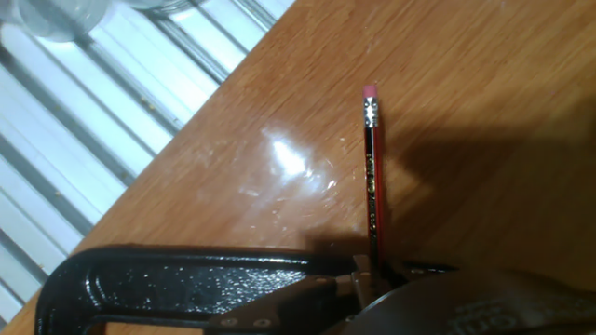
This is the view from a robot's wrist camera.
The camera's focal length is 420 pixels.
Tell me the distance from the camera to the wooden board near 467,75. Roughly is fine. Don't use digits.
twenty-six centimetres
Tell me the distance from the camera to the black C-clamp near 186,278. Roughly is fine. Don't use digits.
twenty-six centimetres
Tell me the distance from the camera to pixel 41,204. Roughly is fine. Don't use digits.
twenty-eight centimetres
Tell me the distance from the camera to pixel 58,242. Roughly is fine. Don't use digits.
twenty-eight centimetres
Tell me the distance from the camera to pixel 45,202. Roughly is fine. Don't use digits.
twenty-eight centimetres
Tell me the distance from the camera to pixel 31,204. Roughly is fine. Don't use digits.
twenty-eight centimetres
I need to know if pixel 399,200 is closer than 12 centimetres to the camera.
no
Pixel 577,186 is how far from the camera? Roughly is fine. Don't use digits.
twenty-five centimetres
